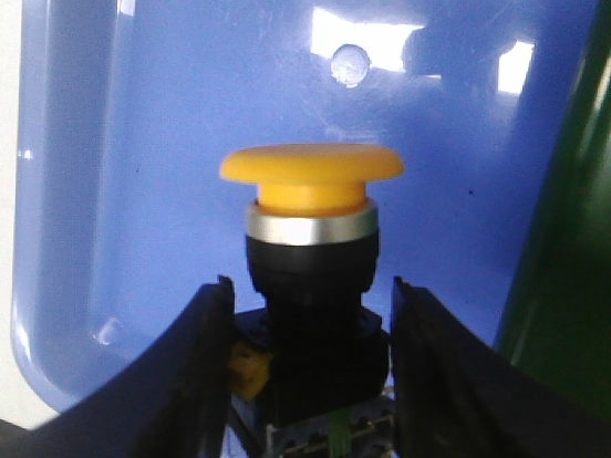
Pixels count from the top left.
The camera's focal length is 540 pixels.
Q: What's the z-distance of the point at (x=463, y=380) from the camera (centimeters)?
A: 7.9
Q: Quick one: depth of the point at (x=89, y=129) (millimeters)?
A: 255
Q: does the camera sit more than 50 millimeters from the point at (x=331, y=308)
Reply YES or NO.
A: YES
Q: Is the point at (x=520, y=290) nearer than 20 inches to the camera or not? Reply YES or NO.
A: YES
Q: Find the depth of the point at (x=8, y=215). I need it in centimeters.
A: 29.5
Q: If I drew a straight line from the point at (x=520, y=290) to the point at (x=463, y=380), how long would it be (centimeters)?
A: 11.4
